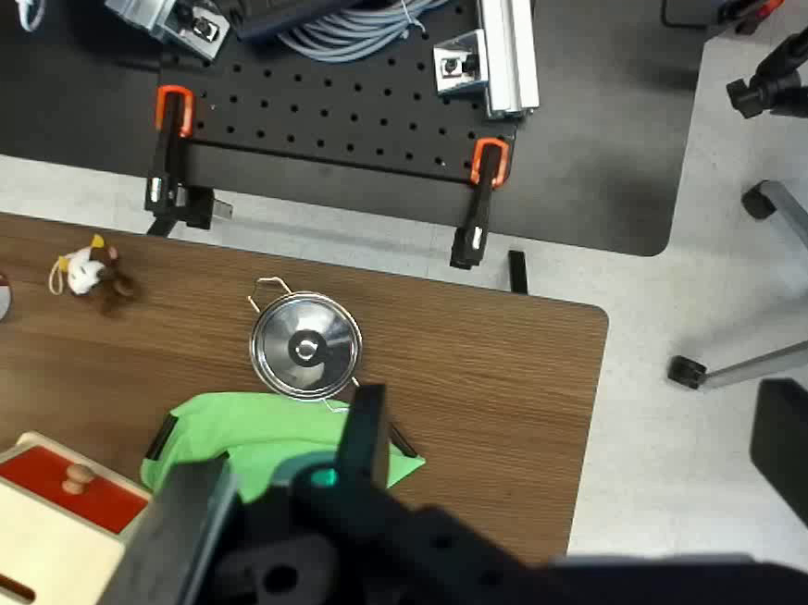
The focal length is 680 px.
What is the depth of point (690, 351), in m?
1.383
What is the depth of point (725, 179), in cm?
134.1
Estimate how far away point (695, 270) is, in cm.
136.3
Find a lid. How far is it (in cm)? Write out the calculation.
Location: (304, 340)
Opposite edges: (253, 328), (357, 362)
Span in the image = √((357 - 253)² + (362 - 328)²) = 109 px
Real span ≈ 10.2 cm
Depth = focal length · real span / span in the image = 680 · 10.2 / 109 = 63.6 cm
